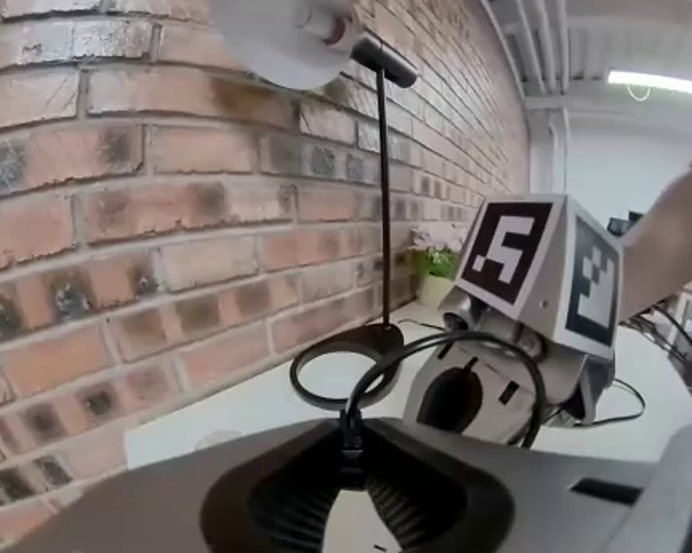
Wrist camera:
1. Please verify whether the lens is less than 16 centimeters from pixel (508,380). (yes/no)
yes
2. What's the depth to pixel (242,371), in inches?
11 inches
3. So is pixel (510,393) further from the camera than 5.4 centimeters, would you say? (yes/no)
yes
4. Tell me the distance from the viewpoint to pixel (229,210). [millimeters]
255 millimeters
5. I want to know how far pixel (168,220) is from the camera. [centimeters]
21 centimeters
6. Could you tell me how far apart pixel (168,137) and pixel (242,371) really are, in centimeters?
29 centimeters
